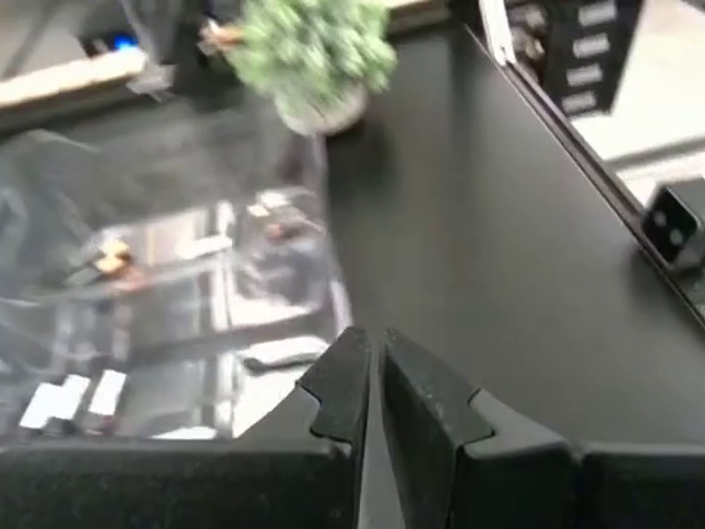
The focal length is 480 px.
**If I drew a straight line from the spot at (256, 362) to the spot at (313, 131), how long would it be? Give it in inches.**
10.0 in

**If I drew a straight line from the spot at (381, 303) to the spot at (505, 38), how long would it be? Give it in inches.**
14.3 in

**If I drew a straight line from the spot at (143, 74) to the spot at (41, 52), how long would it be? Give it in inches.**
101.7 in

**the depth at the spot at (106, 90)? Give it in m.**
0.632 m

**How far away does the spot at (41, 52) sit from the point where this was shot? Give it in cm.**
254.7 cm

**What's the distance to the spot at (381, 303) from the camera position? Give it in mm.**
335 mm

